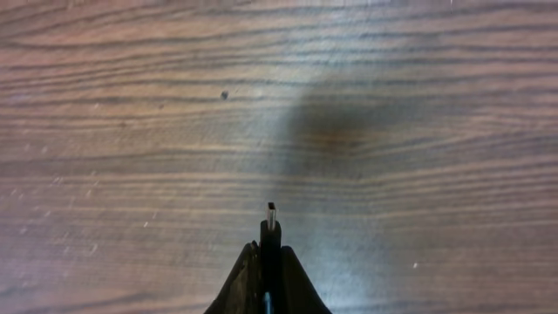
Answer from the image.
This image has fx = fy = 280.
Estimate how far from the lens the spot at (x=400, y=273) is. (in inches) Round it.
6
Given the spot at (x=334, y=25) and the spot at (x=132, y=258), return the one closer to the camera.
spot at (x=334, y=25)
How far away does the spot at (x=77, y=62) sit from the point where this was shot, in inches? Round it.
6
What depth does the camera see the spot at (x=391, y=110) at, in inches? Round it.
6
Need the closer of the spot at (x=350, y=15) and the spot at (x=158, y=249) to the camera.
spot at (x=350, y=15)
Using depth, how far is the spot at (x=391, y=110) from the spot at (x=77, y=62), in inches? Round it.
7
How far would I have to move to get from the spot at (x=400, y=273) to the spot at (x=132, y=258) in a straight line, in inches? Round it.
6
